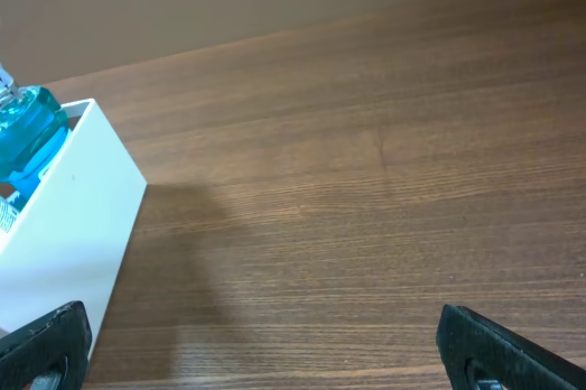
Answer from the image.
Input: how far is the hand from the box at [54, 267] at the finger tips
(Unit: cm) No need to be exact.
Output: Looks like 19 cm.
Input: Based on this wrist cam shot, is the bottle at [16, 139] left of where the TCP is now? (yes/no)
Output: yes
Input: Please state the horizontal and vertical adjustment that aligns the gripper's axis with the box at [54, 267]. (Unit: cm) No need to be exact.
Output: Move 14 cm to the left and 7 cm down.
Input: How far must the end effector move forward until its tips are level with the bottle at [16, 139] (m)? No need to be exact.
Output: I'd say 0.15 m.
